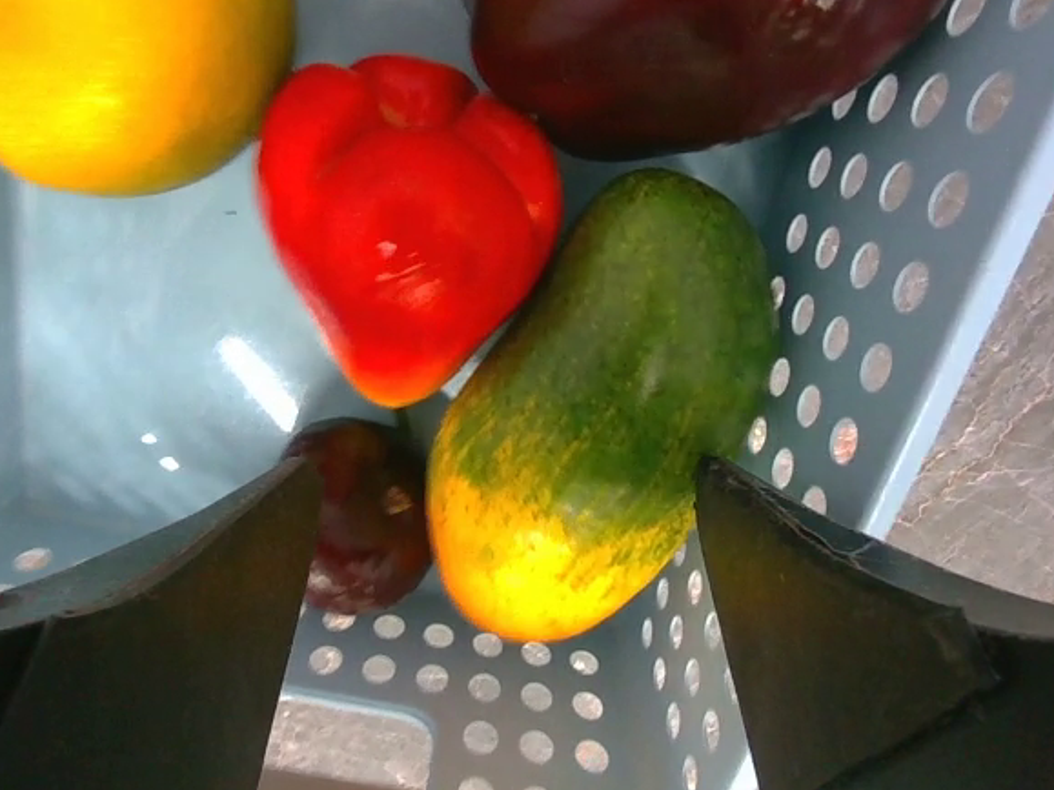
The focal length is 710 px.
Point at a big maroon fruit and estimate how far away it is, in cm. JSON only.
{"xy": [641, 51], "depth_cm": 11.3}
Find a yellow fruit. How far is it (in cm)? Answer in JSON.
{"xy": [106, 70], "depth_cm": 11.7}
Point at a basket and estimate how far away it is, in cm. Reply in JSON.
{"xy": [131, 361], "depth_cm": 19.6}
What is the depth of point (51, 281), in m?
0.19
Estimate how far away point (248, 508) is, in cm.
11.1
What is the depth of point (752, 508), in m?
0.11
